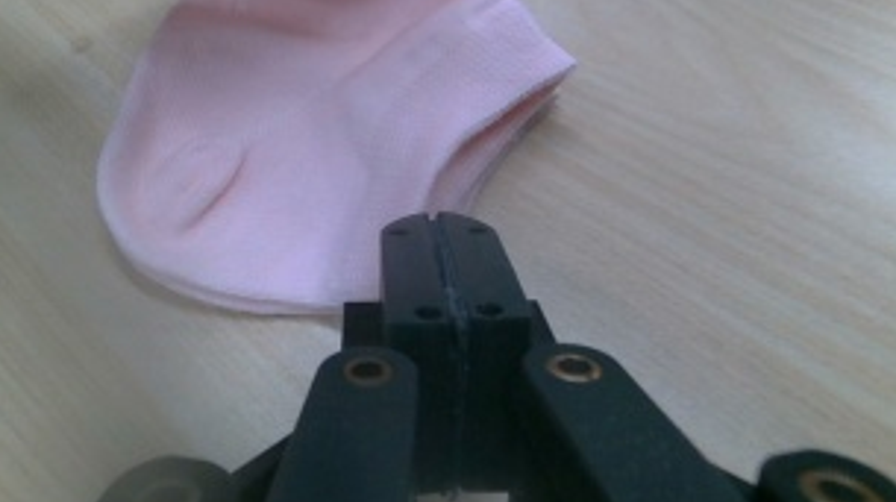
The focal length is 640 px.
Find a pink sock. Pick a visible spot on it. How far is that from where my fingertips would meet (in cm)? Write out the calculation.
Where the fingertips would meet: pixel (428, 265), depth ~ 11.2 cm
Pink sock: pixel (351, 68), depth ~ 14.4 cm
Ahead = object depth - fingertip depth = 14.4 - 11.2 = 3.2 cm
Right of the fingertips ~ -1.5 cm
Down from the fingertips ~ -4.2 cm
Distance = sqrt(ahead**2 + right**2 + down**2) = sqrt(3.2**2 + (-1.5)**2 + (-4.2)**2) = 5.5 cm
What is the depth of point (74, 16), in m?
0.176
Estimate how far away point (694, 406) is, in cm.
10.9
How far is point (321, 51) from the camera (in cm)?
15.0
